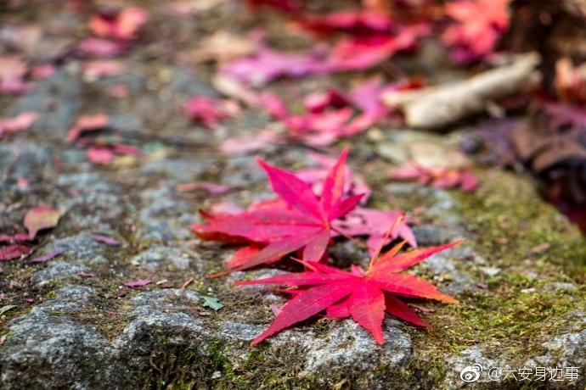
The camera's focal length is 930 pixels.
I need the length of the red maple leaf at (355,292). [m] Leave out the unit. 0.065
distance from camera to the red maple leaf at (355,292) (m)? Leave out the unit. 0.270
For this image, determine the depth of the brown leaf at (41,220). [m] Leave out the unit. 0.325
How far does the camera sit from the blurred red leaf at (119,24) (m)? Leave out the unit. 0.522
